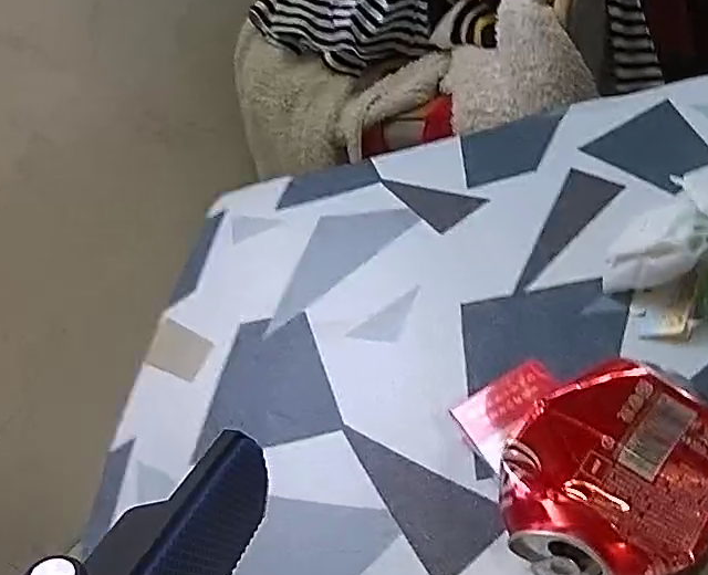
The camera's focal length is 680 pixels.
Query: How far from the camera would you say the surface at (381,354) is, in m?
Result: 0.448 m.
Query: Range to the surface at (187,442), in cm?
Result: 45.4 cm.
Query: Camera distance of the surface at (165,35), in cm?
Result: 104.7 cm.
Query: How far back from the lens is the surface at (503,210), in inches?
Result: 20.7 in.
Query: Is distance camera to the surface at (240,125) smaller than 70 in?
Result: Yes.
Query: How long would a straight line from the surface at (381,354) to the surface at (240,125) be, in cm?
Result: 82.2 cm.
